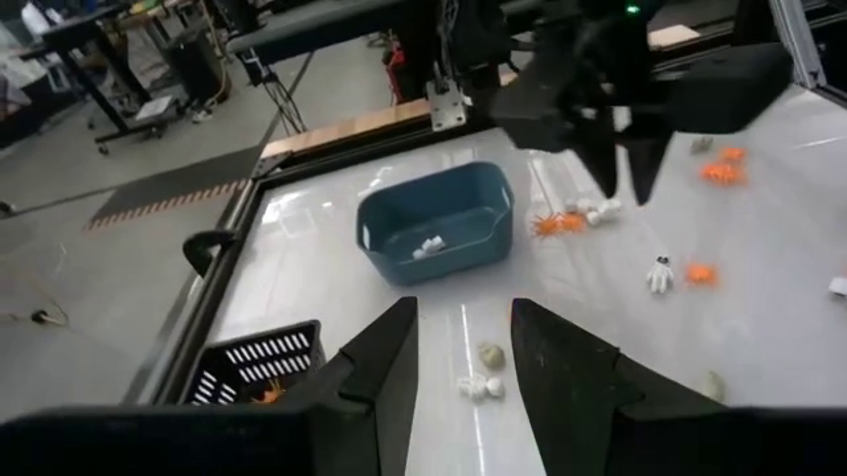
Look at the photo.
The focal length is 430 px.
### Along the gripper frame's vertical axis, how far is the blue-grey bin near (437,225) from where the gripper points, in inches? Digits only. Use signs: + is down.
3.6

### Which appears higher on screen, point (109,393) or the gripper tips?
the gripper tips

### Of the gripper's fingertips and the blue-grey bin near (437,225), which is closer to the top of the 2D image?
the blue-grey bin near (437,225)

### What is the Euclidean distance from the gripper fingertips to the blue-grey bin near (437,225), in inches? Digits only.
14.8

